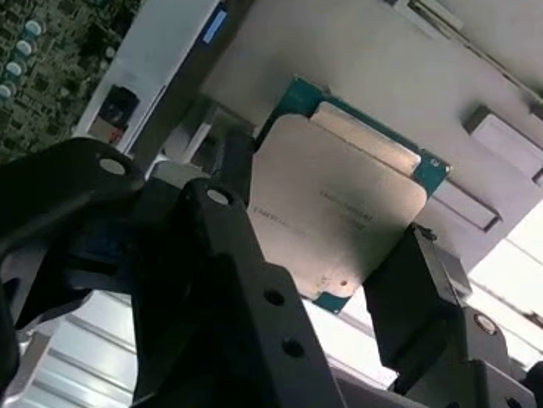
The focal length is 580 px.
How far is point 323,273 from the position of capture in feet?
0.495

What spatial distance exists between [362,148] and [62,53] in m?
0.243

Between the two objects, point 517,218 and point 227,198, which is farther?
point 517,218

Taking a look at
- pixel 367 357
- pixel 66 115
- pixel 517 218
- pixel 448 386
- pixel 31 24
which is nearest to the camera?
pixel 448 386

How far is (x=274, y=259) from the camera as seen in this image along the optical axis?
0.149 m

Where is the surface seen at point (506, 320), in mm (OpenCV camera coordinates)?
(174, 86, 423)

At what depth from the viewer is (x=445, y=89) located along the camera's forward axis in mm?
338

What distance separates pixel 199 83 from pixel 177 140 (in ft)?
0.130

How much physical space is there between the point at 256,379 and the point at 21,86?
31.0cm

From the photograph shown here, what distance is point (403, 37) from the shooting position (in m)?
0.326

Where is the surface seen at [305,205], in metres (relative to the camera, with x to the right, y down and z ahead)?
(0.008, 0.000, 0.142)

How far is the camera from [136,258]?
4.13 inches

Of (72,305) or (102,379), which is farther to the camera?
(102,379)

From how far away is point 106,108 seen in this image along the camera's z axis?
7.13 inches

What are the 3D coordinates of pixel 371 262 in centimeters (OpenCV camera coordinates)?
(2.6, 1.5, 14.9)

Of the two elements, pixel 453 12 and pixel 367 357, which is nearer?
pixel 453 12

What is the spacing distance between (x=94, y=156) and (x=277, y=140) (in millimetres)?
45

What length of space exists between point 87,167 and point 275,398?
2.16 inches

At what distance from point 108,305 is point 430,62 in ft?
0.906

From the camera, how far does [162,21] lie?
167mm

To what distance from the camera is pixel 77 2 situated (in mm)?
313

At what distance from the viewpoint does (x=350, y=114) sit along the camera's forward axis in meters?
0.135

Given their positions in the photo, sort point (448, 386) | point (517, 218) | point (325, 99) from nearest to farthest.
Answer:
point (448, 386), point (325, 99), point (517, 218)
